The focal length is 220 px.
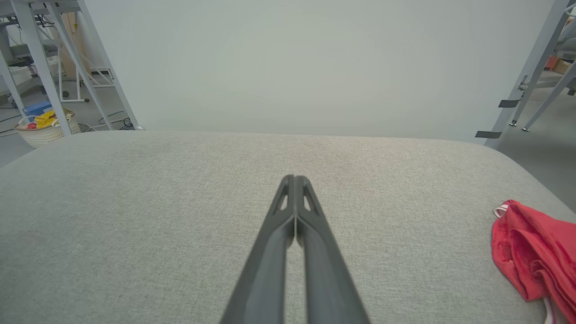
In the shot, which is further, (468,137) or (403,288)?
(468,137)

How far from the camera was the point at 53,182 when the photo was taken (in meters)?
0.365

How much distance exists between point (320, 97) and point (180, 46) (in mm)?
429

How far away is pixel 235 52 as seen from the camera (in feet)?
1.989

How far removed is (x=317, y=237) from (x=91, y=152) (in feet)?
1.849

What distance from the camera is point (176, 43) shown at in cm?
62.1

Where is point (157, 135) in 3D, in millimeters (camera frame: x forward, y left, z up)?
(508, 303, 60)

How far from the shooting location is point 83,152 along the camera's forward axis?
1.474 feet

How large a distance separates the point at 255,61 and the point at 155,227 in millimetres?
498

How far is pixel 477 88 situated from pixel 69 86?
3.247m

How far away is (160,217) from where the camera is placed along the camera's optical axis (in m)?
0.290

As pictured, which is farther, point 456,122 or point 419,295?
point 456,122

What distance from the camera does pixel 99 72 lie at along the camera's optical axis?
2.384m

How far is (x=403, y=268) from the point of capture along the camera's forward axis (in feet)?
0.737

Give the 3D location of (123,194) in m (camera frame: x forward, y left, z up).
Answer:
(0.328, 0.249, -0.051)

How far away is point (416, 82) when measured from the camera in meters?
0.567

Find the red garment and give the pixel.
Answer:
[536, 254]

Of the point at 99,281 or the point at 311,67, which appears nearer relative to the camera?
the point at 99,281
